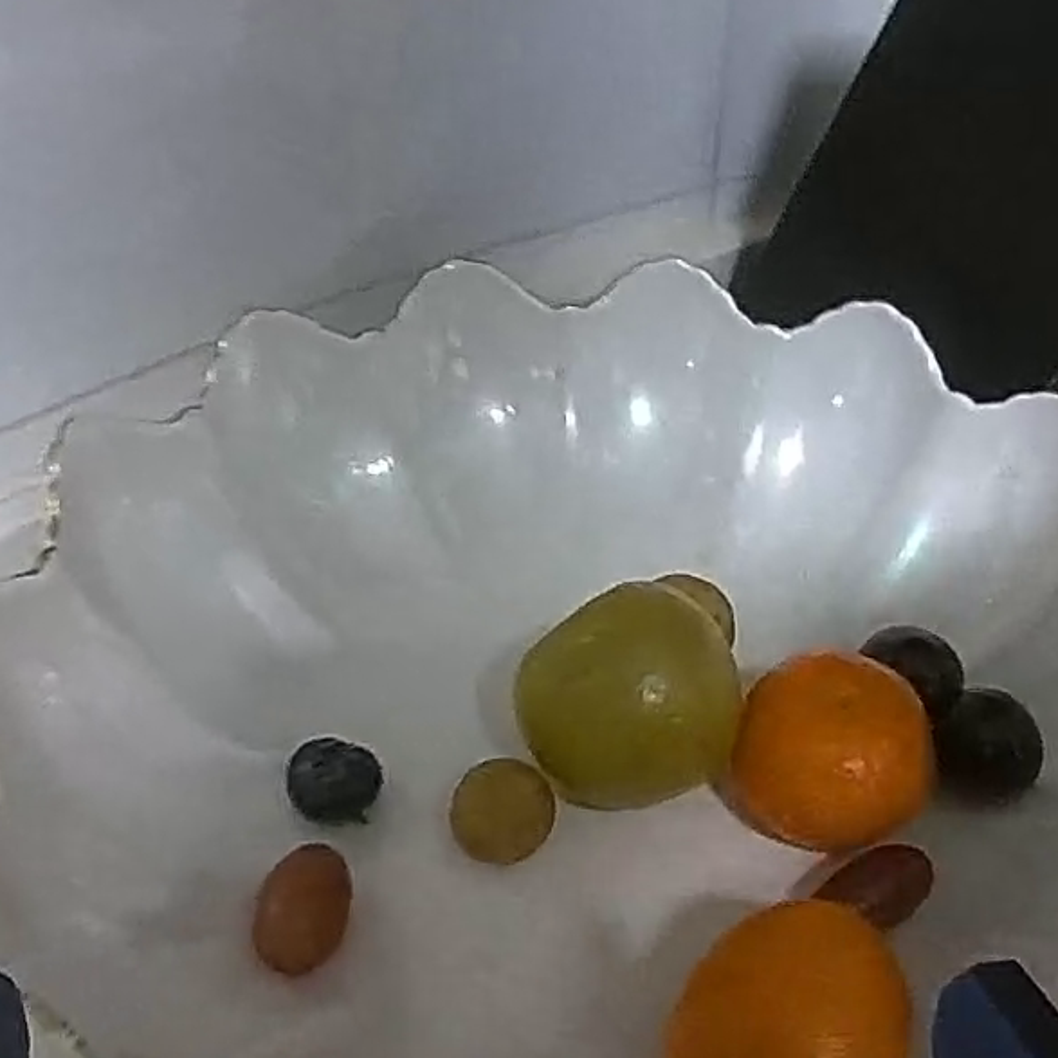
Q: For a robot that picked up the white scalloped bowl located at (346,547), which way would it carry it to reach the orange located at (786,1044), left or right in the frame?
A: right
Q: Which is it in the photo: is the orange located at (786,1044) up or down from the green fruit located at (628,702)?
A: down
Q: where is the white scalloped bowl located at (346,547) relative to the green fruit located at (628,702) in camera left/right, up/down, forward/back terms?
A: left: 2.5 in, then up: 1.5 in, then forward: 2.5 in
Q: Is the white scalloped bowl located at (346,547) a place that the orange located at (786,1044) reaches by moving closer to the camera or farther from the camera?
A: farther
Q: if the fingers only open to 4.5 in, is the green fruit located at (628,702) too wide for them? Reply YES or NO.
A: NO
